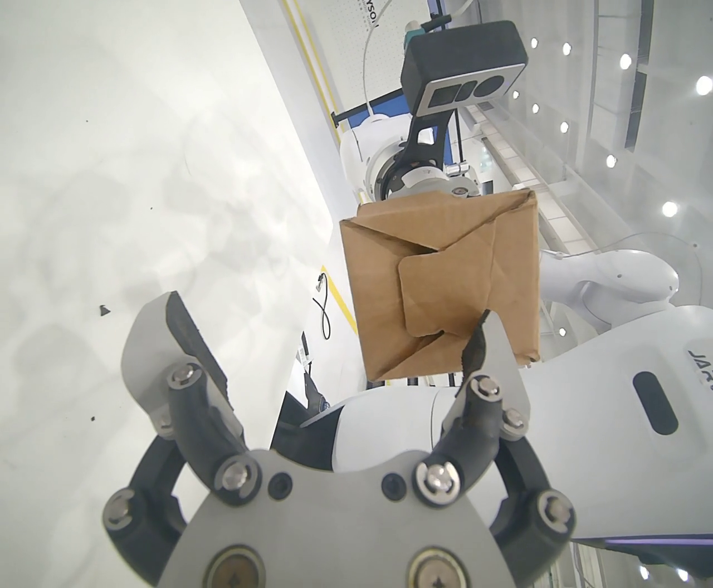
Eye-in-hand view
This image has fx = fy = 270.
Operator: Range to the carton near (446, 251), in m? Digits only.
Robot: 0.12
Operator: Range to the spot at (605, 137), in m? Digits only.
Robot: 3.88
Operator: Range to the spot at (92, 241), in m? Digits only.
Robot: 0.20
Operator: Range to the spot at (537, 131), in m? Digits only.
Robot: 5.31
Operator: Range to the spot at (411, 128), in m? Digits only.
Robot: 0.22
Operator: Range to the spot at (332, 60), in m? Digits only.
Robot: 2.31
